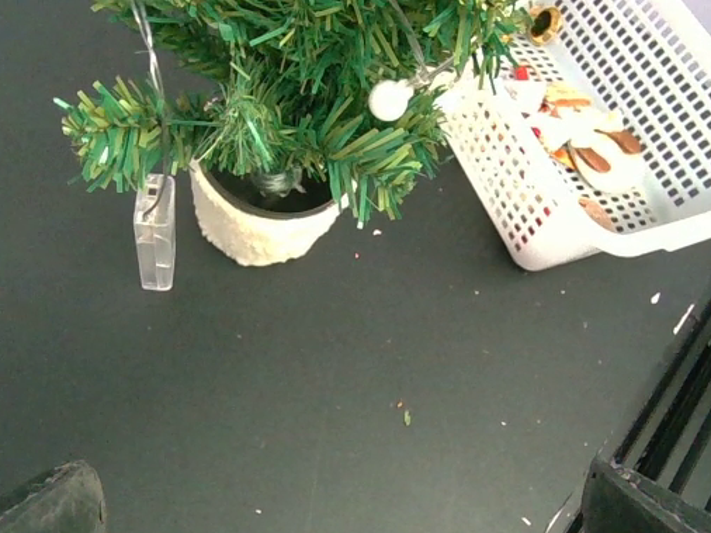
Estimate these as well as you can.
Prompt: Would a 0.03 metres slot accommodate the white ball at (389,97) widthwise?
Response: Yes.

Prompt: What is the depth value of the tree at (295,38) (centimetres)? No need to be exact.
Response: 19 centimetres.

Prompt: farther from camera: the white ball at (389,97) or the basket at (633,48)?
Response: The basket.

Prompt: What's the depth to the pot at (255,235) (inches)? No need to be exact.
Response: 13 inches.

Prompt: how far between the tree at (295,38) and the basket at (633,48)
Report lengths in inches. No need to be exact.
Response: 18 inches.

